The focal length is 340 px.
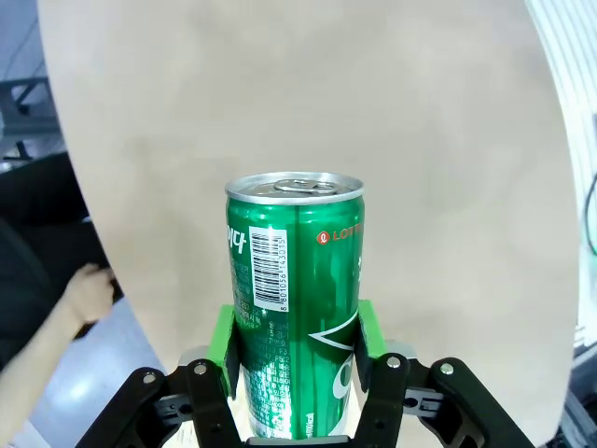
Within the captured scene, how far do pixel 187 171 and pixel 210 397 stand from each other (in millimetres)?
306

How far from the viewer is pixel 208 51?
1.043 ft

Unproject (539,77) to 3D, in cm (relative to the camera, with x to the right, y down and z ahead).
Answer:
(27.8, -17.4, 28.8)

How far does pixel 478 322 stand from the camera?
373mm

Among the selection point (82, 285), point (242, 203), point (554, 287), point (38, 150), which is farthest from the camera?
point (38, 150)

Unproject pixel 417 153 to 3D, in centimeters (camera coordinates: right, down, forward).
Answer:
(12.4, -7.9, 32.8)

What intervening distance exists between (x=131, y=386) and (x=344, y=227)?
0.087 metres

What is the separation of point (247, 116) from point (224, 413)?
305 millimetres

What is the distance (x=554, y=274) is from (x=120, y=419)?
471 millimetres

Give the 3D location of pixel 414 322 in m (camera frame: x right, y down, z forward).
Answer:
(0.141, 0.111, 0.380)

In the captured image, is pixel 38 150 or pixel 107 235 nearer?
pixel 107 235

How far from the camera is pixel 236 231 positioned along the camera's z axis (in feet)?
0.372

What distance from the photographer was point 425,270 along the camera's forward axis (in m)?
0.361

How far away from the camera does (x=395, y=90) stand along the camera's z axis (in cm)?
31.3

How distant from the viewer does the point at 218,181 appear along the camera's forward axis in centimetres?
35.5

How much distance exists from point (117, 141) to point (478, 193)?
0.416 metres

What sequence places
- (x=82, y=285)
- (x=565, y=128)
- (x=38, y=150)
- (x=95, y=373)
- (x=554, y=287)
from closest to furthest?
(x=565, y=128)
(x=554, y=287)
(x=82, y=285)
(x=38, y=150)
(x=95, y=373)

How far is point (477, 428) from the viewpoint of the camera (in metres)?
0.071

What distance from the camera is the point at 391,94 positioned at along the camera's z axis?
0.315 meters

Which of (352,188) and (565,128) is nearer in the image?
(352,188)

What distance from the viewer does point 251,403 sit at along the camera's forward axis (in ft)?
0.447

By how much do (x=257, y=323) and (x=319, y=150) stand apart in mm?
250
